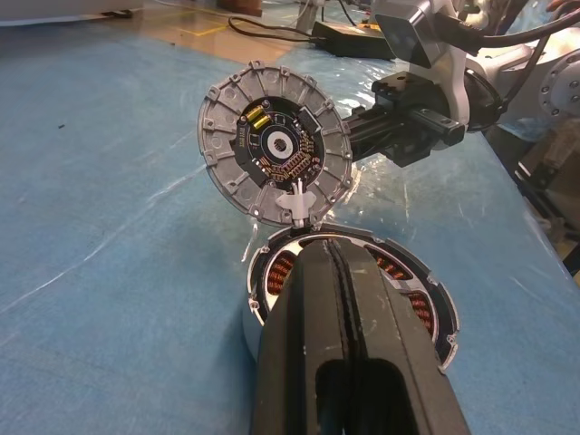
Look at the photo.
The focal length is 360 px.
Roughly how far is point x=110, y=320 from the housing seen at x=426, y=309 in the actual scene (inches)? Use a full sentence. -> Taking depth into account, point x=110, y=320 and the housing seen at x=426, y=309 are 5.6 in apart.
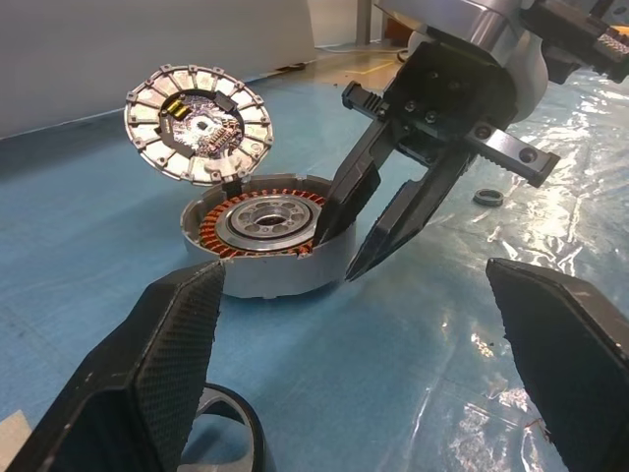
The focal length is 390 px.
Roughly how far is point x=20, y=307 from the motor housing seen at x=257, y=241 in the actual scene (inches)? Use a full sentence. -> Taking depth into account, point x=20, y=307 and the motor housing seen at x=257, y=241 are 5.6 in apart.
